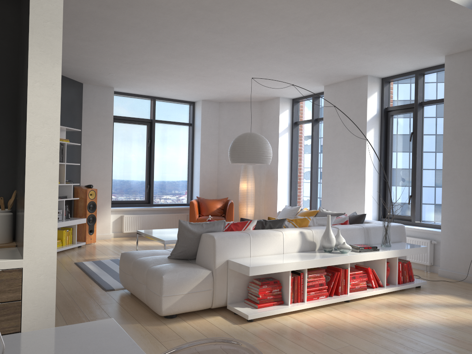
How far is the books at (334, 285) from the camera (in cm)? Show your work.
Edges: (329, 266), (332, 296)
True span ≈ 31.9 cm
Span in pixels = √((332 − 329)² + (296 − 266)²) = 30 px
Focal length ≈ 410 px
Depth = focal length × true span ÷ span in pixels = 410 × 31.9 ÷ 30 = 436.0 cm
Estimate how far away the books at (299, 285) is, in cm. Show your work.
Edges: (297, 270), (298, 302)
True span ≈ 31.1 cm
Span in pixels = √((298 − 297)² + (302 − 270)²) = 32 px
Depth = focal length × true span ÷ span in pixels = 410 × 31.1 ÷ 32 = 398.5 cm
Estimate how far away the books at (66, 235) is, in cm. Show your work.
Edges: (66, 227), (66, 245)
True span ≈ 30.2 cm
Span in pixels = 245 − 227 = 18 px
Depth = focal length × true span ÷ span in pixels = 410 × 30.2 ÷ 18 = 687.9 cm
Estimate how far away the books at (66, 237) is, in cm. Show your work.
Edges: (67, 229), (66, 244)
True span ≈ 25.2 cm
Span in pixels = √((67 − 66)² + (244 − 229)²) = 15 px
Depth = focal length × true span ÷ span in pixels = 410 × 25.2 ÷ 15 = 688.8 cm
